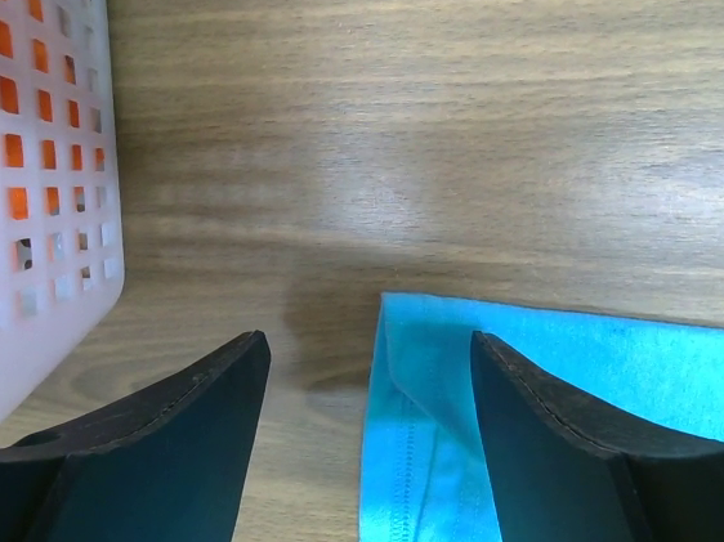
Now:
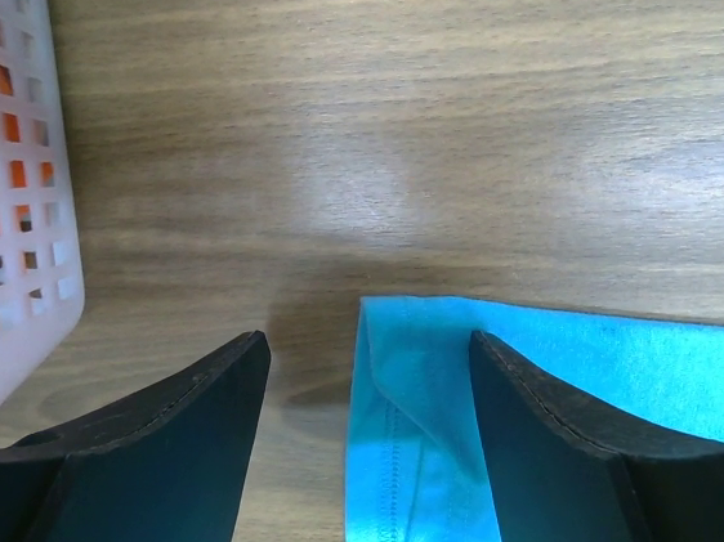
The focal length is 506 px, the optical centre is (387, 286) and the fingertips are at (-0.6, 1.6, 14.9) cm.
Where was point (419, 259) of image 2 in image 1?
[444, 254]
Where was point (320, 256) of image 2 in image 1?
[349, 248]
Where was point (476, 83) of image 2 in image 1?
[505, 88]
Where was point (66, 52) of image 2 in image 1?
[118, 46]
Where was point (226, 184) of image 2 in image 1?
[262, 176]
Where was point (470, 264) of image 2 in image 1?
[493, 260]
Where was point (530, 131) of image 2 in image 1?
[555, 136]
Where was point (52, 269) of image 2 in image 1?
[100, 249]
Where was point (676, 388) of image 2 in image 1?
[682, 388]
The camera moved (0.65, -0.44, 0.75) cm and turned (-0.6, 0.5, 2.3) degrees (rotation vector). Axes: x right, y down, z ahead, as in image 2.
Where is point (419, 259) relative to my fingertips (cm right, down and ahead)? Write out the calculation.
In image 1: (444, 254)
Lens distortion: small
With the camera's turn undone = (444, 254) rotated by (0.6, -0.5, -2.3) degrees = (438, 247)
Disparity in x = 438 − 419 = 19 px
Pixels from centre = 438 − 387 = 51 px
Depth = (focal length × move right − pixels from centre × move ahead) / disparity = (506 × 0.65 − 51 × 0.75) / 19 = (328.9 − 38.25) / 19 = 290.65 / 19 = 15.3 cm
Right of the camera = (x − centre x) × depth / focal length = (419 − 387) × 15.3 / 506 = 1.0 cm
Down from the camera = (y − centre y) × depth / focal length = (259 − 286) × 15.3 / 506 = -0.8 cm
Offset = (right, down, depth) − fingertips = (1.0, -0.8, 15.3) − (-0.6, 1.6, 14.9) = (1.6, -2.4, 0.4) cm
Between the fingers? no
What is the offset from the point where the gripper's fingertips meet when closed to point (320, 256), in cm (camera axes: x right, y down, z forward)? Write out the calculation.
In image 1: (349, 248)
Lens distortion: small
With the camera's turn undone = (349, 248) rotated by (0.6, -0.5, -2.3) degrees = (343, 244)
Disparity in x = 343 − 320 = 23 px
Pixels from centre = 343 − 387 = -44 px
Depth = (focal length × move right − pixels from centre × move ahead) / disparity = (506 × 0.65 − (-44) × 0.75) / 23 = (328.9 − (-33)) / 23 = 361.9 / 23 = 15.7 cm
Right of the camera = (x − centre x) × depth / focal length = (320 − 387) × 15.7 / 506 = -2.1 cm
Down from the camera = (y − centre y) × depth / focal length = (256 − 286) × 15.7 / 506 = -0.9 cm
Offset = (right, down, depth) − fingertips = (-2.1, -0.9, 15.7) − (-0.6, 1.6, 14.9) = (-1.5, -2.5, 0.8) cm
Between the fingers? no
